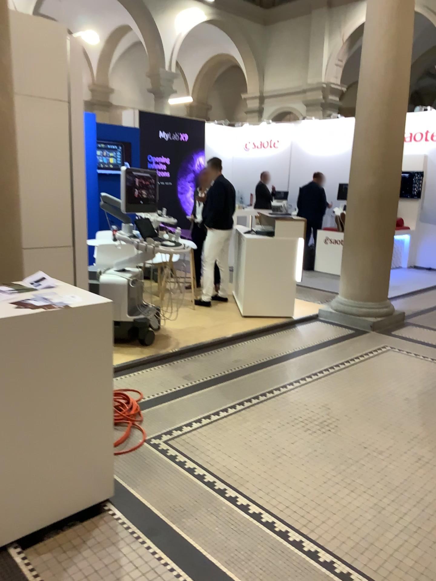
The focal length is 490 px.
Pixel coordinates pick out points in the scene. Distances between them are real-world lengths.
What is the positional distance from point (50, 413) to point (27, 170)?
5.91 ft

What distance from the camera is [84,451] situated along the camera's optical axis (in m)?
2.18

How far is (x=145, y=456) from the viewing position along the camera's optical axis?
271 centimetres

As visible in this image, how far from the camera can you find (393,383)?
3.83 metres

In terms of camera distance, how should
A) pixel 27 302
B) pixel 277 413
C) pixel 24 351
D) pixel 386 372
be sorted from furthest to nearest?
pixel 386 372
pixel 277 413
pixel 27 302
pixel 24 351

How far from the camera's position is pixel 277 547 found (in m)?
2.07

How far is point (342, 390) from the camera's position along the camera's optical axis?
3.68 metres

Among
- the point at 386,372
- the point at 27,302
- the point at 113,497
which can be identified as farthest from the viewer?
the point at 386,372

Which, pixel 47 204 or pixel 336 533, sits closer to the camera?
pixel 336 533

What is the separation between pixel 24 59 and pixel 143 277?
213 cm

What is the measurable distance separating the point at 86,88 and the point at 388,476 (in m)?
3.19

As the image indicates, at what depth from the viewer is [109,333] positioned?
2217 mm

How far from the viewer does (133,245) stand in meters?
4.44

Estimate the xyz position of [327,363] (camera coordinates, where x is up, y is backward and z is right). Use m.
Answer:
(-0.65, -4.24, 0.95)

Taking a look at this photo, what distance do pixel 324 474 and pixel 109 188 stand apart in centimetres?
278

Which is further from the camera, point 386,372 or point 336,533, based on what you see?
point 386,372

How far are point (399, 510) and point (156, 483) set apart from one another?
1.20 m

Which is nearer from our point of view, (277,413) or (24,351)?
(24,351)

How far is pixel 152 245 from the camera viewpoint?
4574 millimetres

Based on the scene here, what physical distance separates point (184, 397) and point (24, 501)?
1.57 m

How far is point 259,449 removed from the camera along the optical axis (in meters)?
2.82

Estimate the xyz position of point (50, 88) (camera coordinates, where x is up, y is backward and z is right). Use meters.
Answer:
(1.32, -3.19, -1.11)

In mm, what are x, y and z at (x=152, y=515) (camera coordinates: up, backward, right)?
(-1042, -2232, -307)
